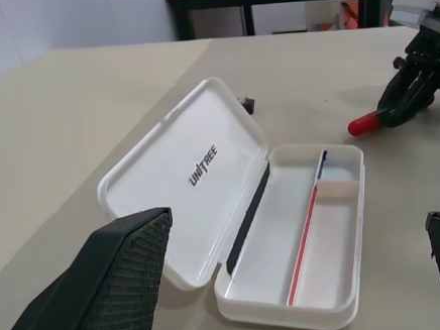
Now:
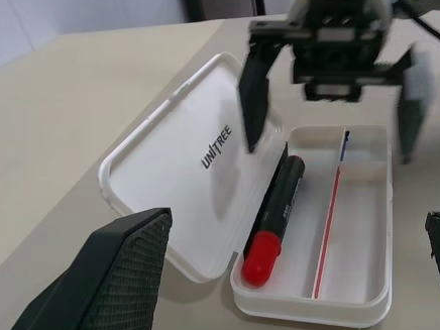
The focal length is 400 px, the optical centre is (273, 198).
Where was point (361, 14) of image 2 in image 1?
moved
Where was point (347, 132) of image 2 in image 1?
[325, 152]
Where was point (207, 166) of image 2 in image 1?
[194, 183]
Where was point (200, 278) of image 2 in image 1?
[187, 286]
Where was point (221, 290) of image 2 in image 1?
[206, 297]
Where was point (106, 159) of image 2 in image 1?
[104, 178]
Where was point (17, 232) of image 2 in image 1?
[13, 244]
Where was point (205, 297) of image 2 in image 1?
[191, 303]
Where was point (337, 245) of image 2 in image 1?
[312, 257]
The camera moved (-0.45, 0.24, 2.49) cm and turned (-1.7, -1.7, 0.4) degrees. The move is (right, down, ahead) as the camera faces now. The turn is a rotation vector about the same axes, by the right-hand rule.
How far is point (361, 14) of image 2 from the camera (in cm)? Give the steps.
Match in image 1: it moved, so can't triangulate
Depth by eye ≈ 22.4 cm
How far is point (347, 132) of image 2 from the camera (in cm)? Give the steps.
Match in image 1: (325, 152)
Lens distortion: small
Corrected for the turn = (325, 152) rotated by (1.7, 1.7, -0.4) degrees = (337, 139)
Disparity in x = 337 − 347 = -10 px
Pixels from centre = 337 − 273 = 64 px
Depth = (focal length × move right − pixels from centre × move ahead) ÷ disparity = (400 × (-0.45) − 64 × 2.49) ÷ (-10) = (-180 − 159.36) ÷ (-10) = -339.36 ÷ (-10) = 33.9 cm
